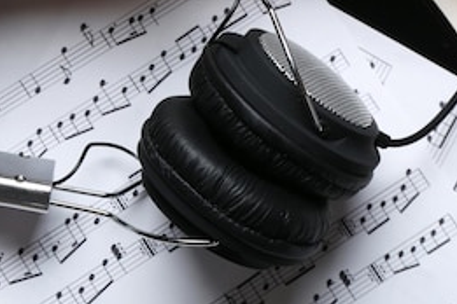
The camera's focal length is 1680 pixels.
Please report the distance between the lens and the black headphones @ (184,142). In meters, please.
0.536 meters from the camera.
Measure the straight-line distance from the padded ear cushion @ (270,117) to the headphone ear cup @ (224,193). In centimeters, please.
Around 2.8 centimeters.
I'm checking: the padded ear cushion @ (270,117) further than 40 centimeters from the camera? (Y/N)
Y
